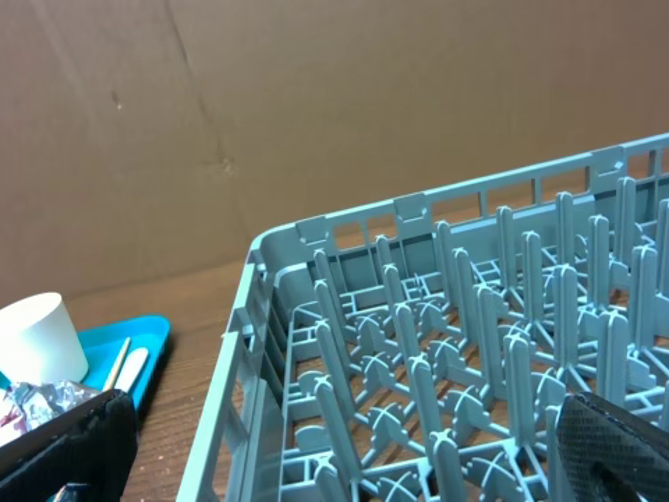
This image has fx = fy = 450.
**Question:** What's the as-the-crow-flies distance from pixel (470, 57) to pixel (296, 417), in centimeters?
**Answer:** 45.1 cm.

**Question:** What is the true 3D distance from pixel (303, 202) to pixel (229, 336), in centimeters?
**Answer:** 35.5 cm.

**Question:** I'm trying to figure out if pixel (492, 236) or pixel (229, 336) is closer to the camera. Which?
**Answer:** Pixel (229, 336).

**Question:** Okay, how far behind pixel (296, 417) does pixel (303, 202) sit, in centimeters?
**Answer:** 28.7 cm.

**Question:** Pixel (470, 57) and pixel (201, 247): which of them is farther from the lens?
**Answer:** Pixel (201, 247).

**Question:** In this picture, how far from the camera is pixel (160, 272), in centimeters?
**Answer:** 66.3 cm.

